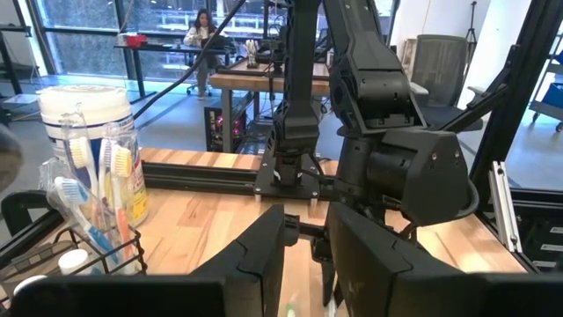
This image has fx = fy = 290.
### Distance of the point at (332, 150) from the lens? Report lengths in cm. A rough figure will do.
285

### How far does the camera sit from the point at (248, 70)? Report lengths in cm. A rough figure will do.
178

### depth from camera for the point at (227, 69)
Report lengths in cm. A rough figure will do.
192

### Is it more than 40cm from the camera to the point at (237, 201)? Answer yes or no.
Yes

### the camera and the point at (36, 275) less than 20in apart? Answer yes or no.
Yes

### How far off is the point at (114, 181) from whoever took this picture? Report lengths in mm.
276

